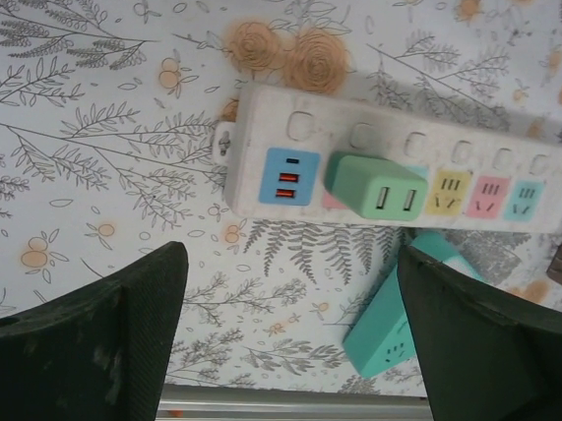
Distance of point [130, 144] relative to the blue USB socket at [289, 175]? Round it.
4 inches
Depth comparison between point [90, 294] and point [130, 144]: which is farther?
point [130, 144]
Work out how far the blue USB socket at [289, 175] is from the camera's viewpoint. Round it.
9 inches
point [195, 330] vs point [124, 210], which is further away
point [195, 330]
